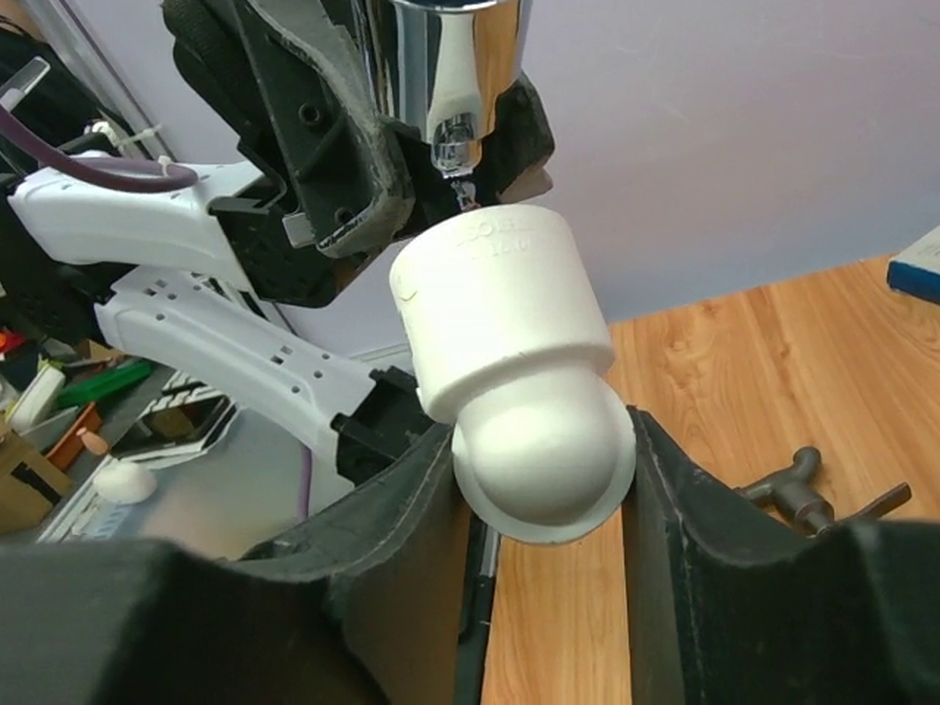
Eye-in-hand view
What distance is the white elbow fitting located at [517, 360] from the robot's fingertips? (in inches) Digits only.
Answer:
1.8
